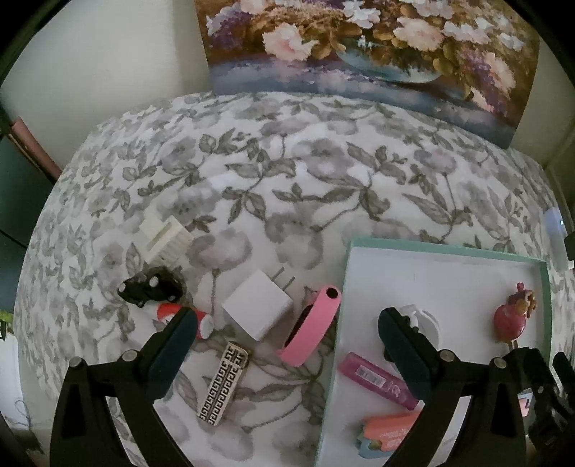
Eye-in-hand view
- How far from the camera would you say the surface at x=222, y=290 is, in cm? Round it.
- 19 centimetres
- does the white block at x=167, y=239 sit closer to the lens than the white charger at x=257, y=309 does
Answer yes or no.
- no
- Between the surface at x=210, y=183 and the magenta tube at x=377, y=381, which is at greater depth?
- the surface at x=210, y=183
- Which has more distance from the camera: the surface at x=412, y=404 or the grey floral cloth at x=288, y=172?
- the grey floral cloth at x=288, y=172
- When you look at this picture and think about how far things are from the camera, which would you say is nearer, the surface at x=392, y=126 or the surface at x=161, y=370?
- the surface at x=161, y=370
- What's nearer the camera in this picture, the surface at x=386, y=95 or the surface at x=341, y=301?
- the surface at x=341, y=301
